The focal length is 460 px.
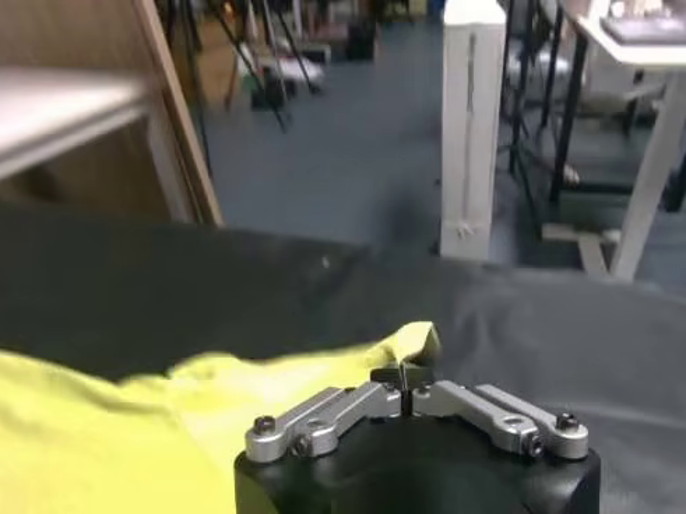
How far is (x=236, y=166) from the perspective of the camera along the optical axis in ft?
8.644

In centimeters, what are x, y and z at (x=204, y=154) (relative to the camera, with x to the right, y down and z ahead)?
(-81.2, -60.7, 282.0)

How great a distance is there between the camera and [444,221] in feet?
3.430

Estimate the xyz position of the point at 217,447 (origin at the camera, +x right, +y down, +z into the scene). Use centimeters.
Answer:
(-6.6, 10.1, 24.8)

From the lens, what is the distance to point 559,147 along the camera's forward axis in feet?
5.885

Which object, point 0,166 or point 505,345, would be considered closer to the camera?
point 505,345

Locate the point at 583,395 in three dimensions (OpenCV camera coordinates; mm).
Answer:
(140, 81, 257)

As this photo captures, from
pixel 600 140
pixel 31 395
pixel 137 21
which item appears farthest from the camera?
pixel 600 140

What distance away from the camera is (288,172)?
98.61 inches

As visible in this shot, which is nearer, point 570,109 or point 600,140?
point 570,109

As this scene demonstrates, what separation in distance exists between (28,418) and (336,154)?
247.5cm

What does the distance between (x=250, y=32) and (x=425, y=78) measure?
1.603 metres

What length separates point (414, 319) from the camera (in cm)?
32.5

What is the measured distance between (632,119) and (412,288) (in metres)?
2.925

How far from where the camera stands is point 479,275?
1.168ft

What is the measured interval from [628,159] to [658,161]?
1454 millimetres

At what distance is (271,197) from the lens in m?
2.285

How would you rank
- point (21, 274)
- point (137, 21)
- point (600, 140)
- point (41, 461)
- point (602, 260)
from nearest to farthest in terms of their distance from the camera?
point (41, 461) → point (21, 274) → point (137, 21) → point (602, 260) → point (600, 140)

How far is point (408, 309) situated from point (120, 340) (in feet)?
0.670

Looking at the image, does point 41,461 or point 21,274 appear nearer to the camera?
point 41,461

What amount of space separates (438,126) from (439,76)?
1.249 metres

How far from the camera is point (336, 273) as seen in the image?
37.8cm

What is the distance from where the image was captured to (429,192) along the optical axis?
7.146ft
